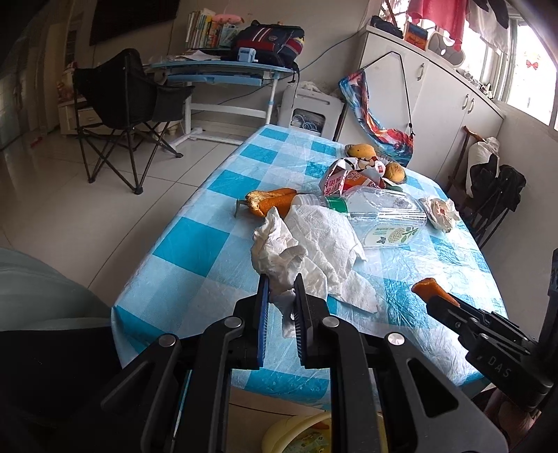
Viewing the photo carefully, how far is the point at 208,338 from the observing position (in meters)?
0.065

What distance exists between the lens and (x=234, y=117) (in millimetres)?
1432

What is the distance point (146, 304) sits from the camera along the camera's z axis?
0.132 meters

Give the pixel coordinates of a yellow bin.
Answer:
(300, 436)

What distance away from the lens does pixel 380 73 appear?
0.887m

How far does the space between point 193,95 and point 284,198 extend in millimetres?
1575

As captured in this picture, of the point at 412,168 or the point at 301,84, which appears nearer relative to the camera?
the point at 301,84

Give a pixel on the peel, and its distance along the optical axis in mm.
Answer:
[424,285], 151 mm

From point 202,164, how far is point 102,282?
2.769 ft

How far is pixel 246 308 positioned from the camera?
0.089 meters

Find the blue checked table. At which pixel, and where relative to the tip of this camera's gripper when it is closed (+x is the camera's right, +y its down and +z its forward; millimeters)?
(195, 251), offset (-73, -12, 51)

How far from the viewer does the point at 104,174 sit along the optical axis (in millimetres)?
922

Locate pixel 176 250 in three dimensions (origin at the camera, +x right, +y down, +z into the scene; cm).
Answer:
(-9.0, 2.1, 17.6)

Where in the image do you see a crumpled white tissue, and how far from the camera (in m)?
(276, 251), 0.124 m

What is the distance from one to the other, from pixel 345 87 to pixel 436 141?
2.348ft

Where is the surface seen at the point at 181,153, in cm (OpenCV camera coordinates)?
(-59.7, -45.1, 118.5)

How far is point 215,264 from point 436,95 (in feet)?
4.914

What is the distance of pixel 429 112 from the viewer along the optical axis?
3.106 feet

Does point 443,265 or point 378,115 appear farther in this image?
point 378,115

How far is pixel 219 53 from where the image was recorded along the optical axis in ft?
3.280

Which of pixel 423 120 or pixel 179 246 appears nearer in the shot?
pixel 179 246
